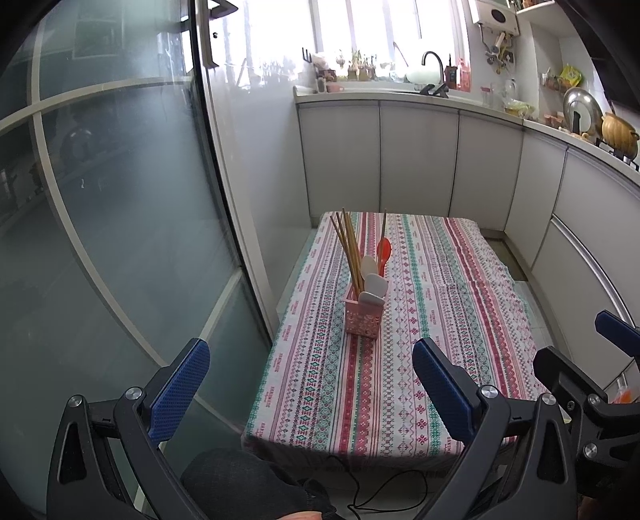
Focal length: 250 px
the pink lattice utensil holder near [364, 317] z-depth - 44 cm
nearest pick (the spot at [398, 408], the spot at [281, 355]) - the spot at [398, 408]
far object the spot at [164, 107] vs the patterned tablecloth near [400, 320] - the patterned tablecloth near [400, 320]
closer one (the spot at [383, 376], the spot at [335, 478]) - the spot at [383, 376]
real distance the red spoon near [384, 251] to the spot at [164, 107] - 43 cm
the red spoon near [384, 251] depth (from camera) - 44 cm
